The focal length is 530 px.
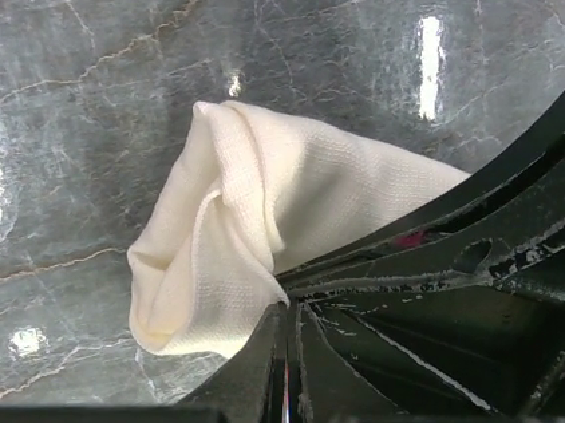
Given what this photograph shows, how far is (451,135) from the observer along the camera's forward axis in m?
0.192

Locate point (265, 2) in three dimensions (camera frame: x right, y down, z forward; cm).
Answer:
(-0.5, -6.1, 15.8)

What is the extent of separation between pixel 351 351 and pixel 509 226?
5.6 centimetres

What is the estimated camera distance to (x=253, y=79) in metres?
0.163

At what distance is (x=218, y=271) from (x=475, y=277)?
2.63 inches

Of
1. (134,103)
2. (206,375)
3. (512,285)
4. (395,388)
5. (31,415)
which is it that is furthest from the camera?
(206,375)

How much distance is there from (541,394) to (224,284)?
3.18 inches

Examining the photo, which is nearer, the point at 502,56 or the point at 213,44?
the point at 213,44

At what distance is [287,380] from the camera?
94 millimetres

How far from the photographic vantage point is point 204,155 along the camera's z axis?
0.485 ft

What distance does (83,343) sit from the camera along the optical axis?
0.169 m

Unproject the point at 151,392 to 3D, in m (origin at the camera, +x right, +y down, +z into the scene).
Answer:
(-0.046, 0.064, 0.182)

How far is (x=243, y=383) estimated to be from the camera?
8.9cm

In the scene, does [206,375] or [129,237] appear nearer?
[129,237]

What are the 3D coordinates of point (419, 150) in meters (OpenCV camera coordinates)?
(0.049, -0.022, 0.189)

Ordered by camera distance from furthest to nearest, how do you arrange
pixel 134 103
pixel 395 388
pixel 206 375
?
pixel 206 375
pixel 134 103
pixel 395 388

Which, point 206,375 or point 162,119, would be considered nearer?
point 162,119

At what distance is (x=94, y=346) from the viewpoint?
0.170 meters

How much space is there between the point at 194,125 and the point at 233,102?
14 millimetres

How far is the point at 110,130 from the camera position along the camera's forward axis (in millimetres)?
154

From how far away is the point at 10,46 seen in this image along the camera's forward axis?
0.140 m

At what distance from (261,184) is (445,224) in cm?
4.8

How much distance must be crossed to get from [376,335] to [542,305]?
1.69 inches
